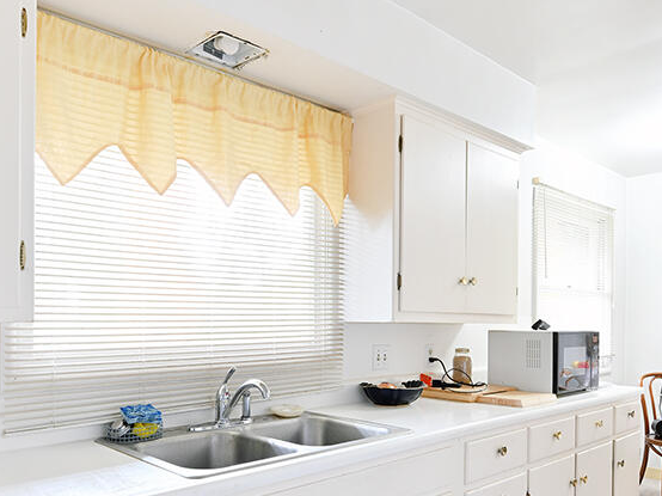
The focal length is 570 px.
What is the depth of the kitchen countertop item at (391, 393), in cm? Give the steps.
Edges: (360, 391), (423, 389)
True span ≈ 26.5 cm
Span in pixels = √((423 − 360)² + (391 − 389)²) = 63 px
Distance = focal length × true span ÷ span in pixels = 570 × 26.5 ÷ 63 = 239.8 cm
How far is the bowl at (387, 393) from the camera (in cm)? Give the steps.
Edges: (360, 391), (423, 389)
True span ≈ 26.7 cm
Span in pixels = √((423 − 360)² + (391 − 389)²) = 63 px
Distance = focal length × true span ÷ span in pixels = 570 × 26.7 ÷ 63 = 241.6 cm
